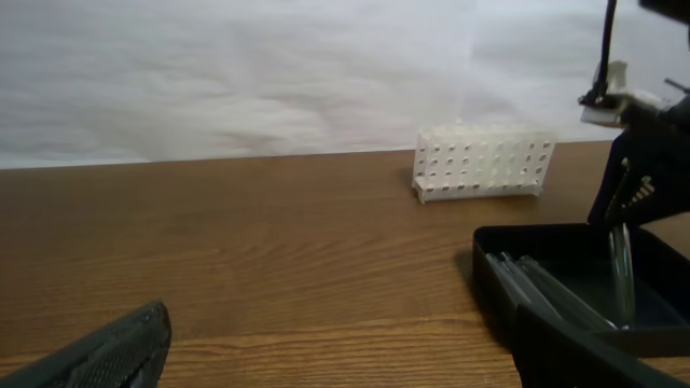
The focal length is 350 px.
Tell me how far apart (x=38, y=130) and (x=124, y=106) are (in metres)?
0.15

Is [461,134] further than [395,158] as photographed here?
No

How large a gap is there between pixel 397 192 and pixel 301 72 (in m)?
0.25

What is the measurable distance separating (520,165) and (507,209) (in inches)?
2.50

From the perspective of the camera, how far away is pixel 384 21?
1.782 feet

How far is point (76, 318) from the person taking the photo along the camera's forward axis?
0.32 meters

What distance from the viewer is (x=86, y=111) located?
0.57m

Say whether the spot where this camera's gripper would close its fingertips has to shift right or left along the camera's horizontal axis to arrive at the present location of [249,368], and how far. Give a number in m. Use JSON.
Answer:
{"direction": "left", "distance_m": 0.069}

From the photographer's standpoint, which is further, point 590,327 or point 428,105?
point 428,105

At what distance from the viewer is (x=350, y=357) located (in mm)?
280

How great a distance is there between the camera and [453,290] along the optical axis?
1.122 feet

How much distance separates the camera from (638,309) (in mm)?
318

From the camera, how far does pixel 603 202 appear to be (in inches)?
12.08

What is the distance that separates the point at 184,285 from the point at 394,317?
0.689ft

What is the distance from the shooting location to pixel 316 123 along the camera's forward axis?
0.61 metres

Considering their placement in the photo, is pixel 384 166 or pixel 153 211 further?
pixel 384 166

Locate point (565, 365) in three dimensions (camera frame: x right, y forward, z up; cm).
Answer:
(4.8, 7.2, -3.6)

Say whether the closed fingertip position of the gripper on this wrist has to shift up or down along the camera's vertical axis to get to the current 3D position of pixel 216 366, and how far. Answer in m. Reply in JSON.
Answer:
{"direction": "down", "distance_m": 0.100}

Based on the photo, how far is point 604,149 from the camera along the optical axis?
0.65 m

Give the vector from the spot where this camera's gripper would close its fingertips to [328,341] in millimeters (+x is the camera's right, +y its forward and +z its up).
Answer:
(-8, 197, -87)

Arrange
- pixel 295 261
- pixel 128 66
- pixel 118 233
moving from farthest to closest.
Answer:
pixel 128 66 > pixel 118 233 > pixel 295 261

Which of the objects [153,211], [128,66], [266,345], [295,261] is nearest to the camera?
[266,345]

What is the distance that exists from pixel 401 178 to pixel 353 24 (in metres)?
0.25

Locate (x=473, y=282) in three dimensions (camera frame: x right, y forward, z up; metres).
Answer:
(0.137, 0.351, -0.089)

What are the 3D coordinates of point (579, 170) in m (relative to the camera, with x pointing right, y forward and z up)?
(0.399, 0.571, 0.040)

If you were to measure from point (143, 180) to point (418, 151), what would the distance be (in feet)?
1.41

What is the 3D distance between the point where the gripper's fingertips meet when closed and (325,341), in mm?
216
